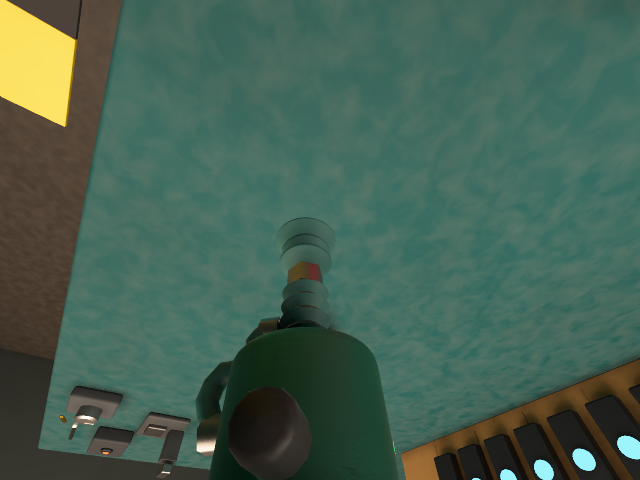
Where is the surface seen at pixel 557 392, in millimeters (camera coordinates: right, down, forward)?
(781, 501, 975)

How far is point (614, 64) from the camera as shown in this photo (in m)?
0.367

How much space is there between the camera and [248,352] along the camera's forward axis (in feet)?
0.230

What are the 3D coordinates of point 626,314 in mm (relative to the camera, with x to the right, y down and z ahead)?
(735, 179, 711)

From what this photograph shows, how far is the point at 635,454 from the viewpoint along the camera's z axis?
74.4 centimetres

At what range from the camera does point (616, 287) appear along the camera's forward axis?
25.38 inches

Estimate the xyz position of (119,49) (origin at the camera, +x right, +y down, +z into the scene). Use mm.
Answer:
(-231, -220, 342)

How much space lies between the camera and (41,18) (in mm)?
317

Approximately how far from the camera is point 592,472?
80.0 centimetres

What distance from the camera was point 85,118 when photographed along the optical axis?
3.704ft

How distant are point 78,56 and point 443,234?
1291 mm

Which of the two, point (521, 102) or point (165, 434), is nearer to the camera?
point (521, 102)

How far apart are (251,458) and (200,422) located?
1.60 inches

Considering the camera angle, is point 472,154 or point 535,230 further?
point 535,230

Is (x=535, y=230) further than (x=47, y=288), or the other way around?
(x=47, y=288)

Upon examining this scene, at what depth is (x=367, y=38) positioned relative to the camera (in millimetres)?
342

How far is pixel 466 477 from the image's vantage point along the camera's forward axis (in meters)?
1.052

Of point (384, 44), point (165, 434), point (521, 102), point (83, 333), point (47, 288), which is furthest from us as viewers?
point (47, 288)

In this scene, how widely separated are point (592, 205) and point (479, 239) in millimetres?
184

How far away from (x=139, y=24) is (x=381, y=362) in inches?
33.36

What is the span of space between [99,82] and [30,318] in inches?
67.94

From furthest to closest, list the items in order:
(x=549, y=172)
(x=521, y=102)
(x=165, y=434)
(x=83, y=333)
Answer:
1. (x=165, y=434)
2. (x=83, y=333)
3. (x=549, y=172)
4. (x=521, y=102)

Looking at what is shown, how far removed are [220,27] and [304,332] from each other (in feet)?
1.260
